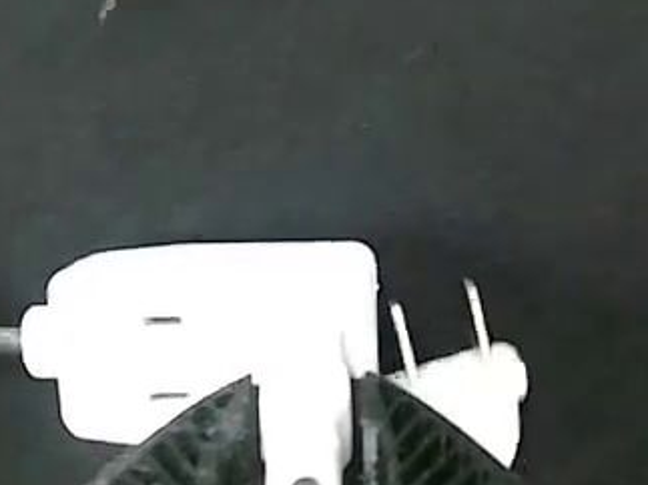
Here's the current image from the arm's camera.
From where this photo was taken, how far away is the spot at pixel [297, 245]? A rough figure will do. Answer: about 14 cm
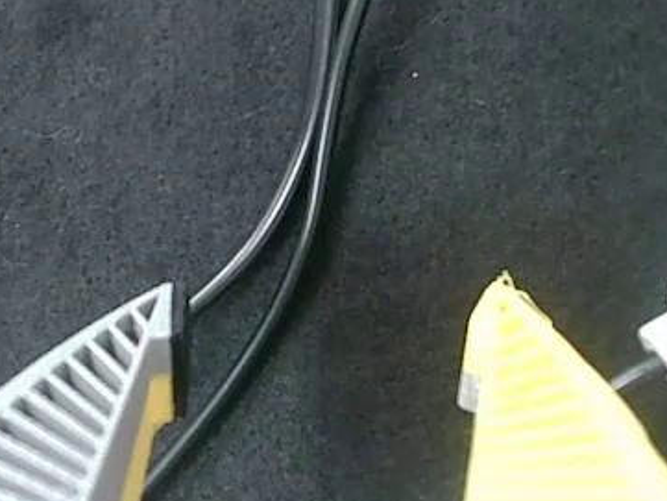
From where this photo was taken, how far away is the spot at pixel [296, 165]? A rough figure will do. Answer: about 15 cm
